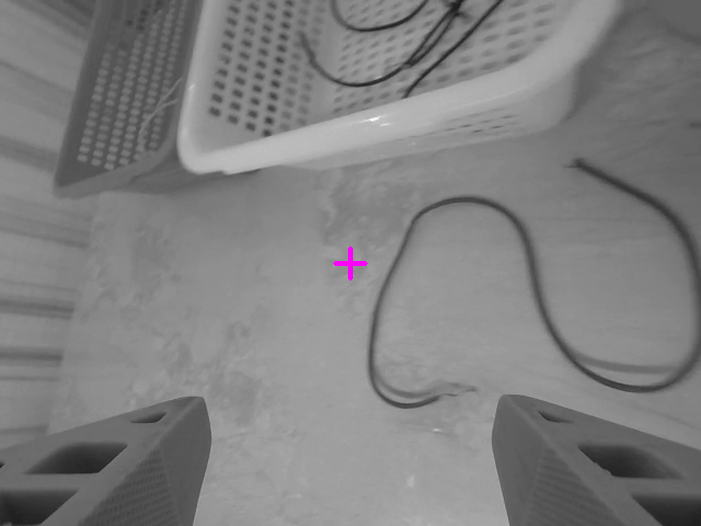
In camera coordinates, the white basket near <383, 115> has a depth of 7 in.
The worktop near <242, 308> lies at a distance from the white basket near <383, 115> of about 10 in.
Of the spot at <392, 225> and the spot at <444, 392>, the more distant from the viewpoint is the spot at <392, 225>.
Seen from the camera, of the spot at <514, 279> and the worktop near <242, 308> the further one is the worktop near <242, 308>.
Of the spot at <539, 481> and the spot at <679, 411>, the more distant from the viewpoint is the spot at <679, 411>.
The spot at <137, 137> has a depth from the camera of 20 in.
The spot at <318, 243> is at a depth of 13 in.
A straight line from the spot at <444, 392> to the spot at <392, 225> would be 5 in long.
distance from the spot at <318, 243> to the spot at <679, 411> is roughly 10 in
